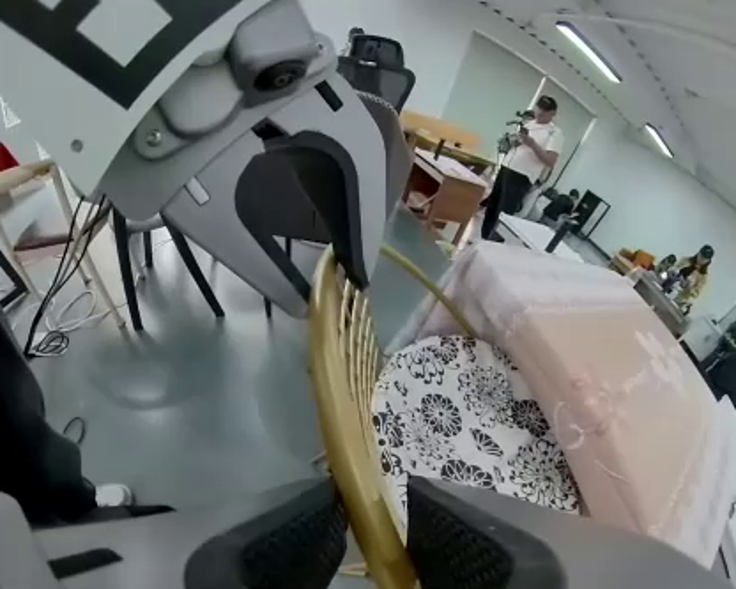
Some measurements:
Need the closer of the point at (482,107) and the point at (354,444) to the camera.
The point at (354,444)

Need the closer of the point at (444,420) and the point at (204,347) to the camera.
The point at (444,420)

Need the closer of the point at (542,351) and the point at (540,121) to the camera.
The point at (542,351)

